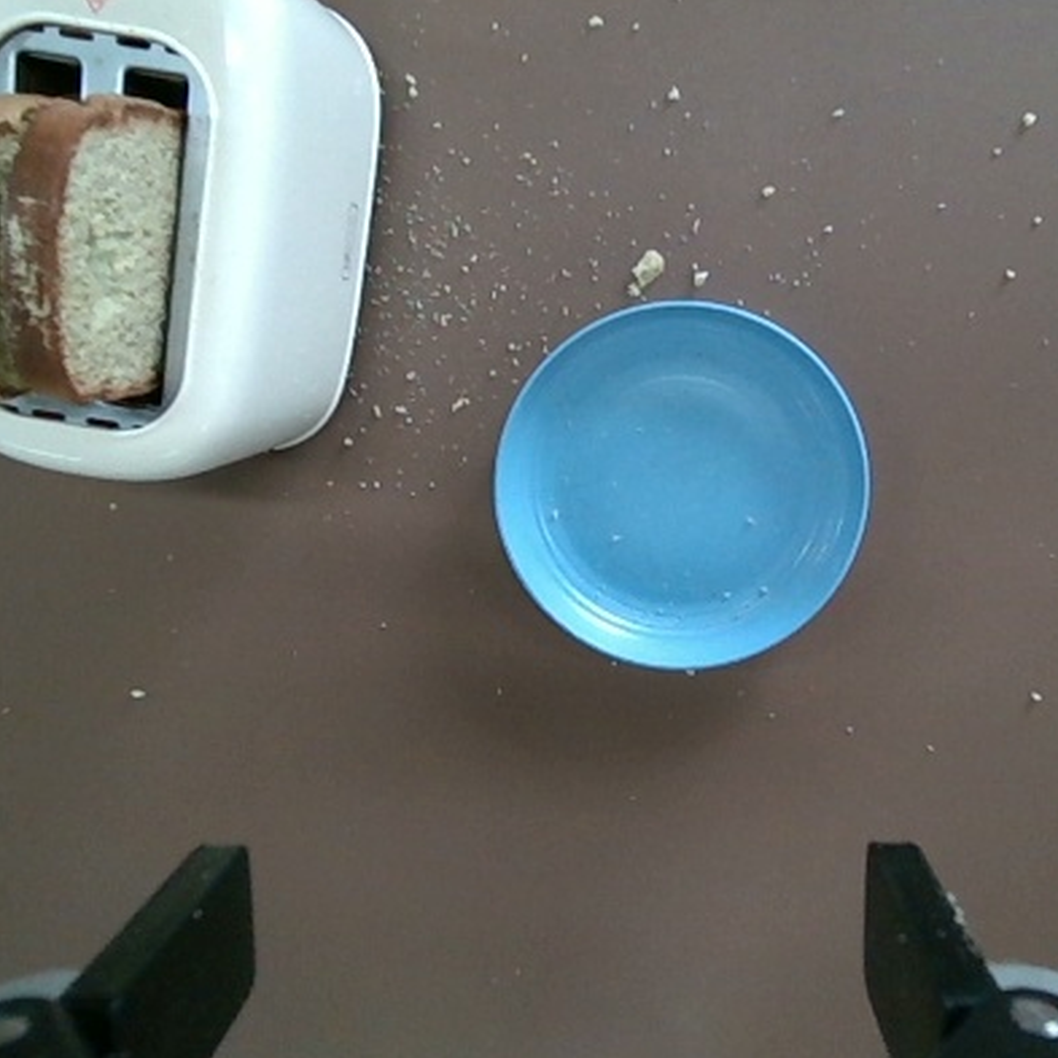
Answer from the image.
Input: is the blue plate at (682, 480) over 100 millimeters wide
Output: yes
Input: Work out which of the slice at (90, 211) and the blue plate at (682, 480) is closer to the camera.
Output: The slice is closest.
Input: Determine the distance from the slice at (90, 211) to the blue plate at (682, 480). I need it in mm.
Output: The distance is about 319 millimeters.
